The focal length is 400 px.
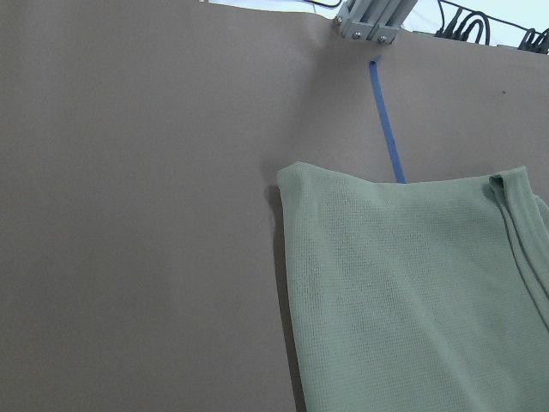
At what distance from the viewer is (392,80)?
44.9cm

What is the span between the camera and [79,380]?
254mm

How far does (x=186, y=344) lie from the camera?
280 mm

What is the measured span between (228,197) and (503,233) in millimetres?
276

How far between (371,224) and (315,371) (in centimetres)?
13.6

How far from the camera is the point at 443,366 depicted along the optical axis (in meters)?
0.32

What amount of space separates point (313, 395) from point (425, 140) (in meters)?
0.28

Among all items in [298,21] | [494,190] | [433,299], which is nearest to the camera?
[433,299]

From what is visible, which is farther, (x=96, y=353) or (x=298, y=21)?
(x=298, y=21)

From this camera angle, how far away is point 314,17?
45.4cm

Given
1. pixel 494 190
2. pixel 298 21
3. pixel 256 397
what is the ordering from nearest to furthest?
pixel 256 397, pixel 494 190, pixel 298 21

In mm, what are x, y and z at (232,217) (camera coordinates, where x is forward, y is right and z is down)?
(329, -35, 8)

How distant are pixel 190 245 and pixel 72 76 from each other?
0.589ft

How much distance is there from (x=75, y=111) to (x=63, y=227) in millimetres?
102

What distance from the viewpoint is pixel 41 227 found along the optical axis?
284 mm

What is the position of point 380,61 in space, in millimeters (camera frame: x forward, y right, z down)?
(456, 120, -168)

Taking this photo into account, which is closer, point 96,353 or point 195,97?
point 96,353

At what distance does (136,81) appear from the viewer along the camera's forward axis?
35.5 cm

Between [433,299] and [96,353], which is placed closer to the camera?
[96,353]

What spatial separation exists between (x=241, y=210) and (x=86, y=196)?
120mm

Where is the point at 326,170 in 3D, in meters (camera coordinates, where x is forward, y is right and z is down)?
(0.351, 0.045, -0.033)

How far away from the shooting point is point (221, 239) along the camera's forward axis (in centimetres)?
31.9

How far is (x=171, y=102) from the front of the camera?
35.7cm
